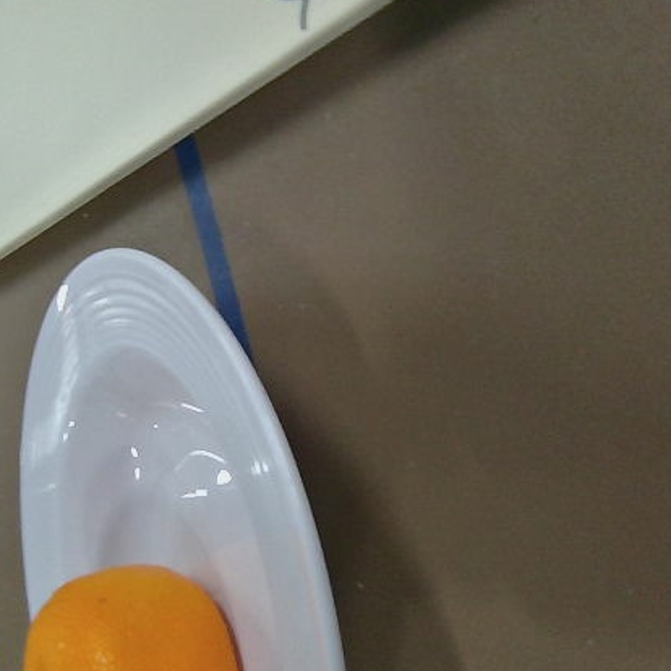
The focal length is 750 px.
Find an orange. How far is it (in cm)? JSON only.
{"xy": [135, 666], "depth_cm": 20.0}
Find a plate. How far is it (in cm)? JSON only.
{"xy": [167, 448], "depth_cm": 24.9}
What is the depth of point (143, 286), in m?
0.22
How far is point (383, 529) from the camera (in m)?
0.21
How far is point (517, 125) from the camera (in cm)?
17.7
